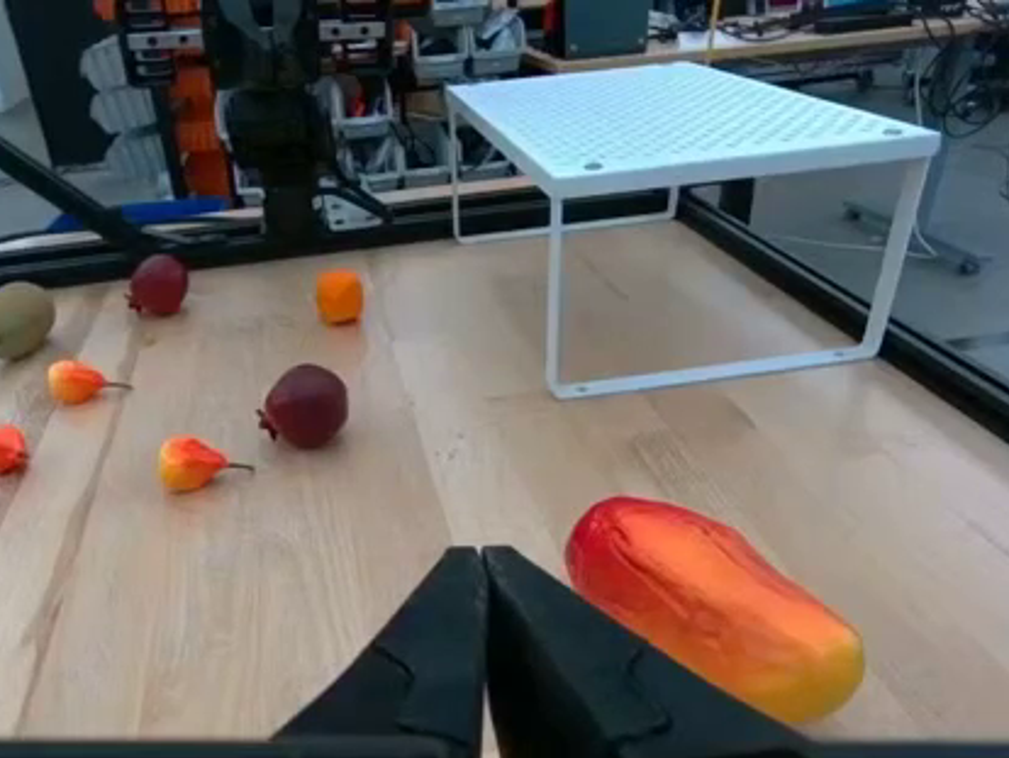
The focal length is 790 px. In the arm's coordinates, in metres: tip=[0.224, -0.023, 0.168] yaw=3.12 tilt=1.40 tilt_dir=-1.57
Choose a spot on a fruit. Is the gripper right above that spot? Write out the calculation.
Fruit: pixel (669, 569)
Going straight down, the gripper lands: below the picture
Gap right in the picture ~ 0.075 m
Gap up in the picture ~ 0.137 m
Picture right, in the arm's axes = (cos(yaw), sin(yaw)) = (cos(3.12), sin(3.12)) = (-1.000, 0.022)
Picture up, in the arm's axes = (-sin(yaw), cos(yaw)) = (-0.022, -1.000)
Move = gap right * picture right + gap up * picture up = 0.075 * (-1.000, 0.022) + 0.137 * (-0.022, -1.000) = (-0.078, -0.135) m
Target = tip + move = (0.224, -0.023) + (-0.078, -0.135) = (0.146, -0.158) m
Length of the move = sqrt((-0.078)**2 + (-0.135)**2) = 0.156 m
Lined up (within 0.02 m)? 0.156 >= 0.02, so no
